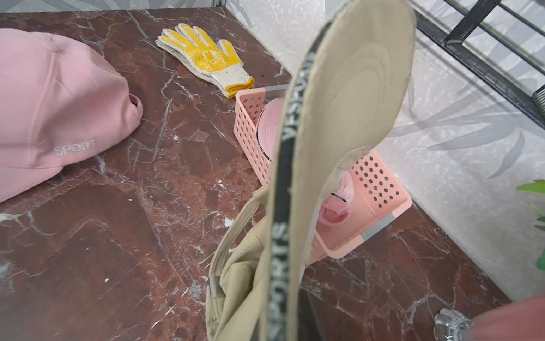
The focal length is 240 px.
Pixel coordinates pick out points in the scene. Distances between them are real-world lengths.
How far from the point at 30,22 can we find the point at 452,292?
916mm

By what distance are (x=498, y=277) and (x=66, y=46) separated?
0.837 m

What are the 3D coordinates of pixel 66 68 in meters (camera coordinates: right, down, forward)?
(-0.251, -0.118, 0.303)

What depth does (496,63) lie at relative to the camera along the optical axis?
0.366 m

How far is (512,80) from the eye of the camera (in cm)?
35.8

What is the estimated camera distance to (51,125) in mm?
296

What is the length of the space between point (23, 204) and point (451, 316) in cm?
63.4

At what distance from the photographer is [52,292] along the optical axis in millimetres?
276

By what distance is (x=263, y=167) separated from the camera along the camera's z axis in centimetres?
39.6

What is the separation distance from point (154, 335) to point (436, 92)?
581 mm

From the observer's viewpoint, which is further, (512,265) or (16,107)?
(512,265)

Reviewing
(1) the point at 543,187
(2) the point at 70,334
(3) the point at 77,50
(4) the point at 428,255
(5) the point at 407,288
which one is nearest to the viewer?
(1) the point at 543,187

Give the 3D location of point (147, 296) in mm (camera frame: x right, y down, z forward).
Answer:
(-148, 140, 297)

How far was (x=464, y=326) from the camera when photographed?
35.7cm

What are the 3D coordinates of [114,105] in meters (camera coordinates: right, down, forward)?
(-0.234, -0.091, 0.366)

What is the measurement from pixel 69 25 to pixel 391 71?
25.17 inches

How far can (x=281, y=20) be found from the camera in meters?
0.636

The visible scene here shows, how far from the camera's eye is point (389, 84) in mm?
112

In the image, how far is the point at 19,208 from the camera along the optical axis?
30.7 centimetres

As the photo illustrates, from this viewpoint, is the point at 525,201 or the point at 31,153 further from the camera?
the point at 525,201

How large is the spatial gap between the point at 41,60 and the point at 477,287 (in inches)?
30.11

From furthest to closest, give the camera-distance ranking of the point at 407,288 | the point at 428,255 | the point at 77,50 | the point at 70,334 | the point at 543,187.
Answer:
the point at 428,255
the point at 407,288
the point at 77,50
the point at 70,334
the point at 543,187

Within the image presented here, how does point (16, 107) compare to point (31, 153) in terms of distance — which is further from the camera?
point (31, 153)
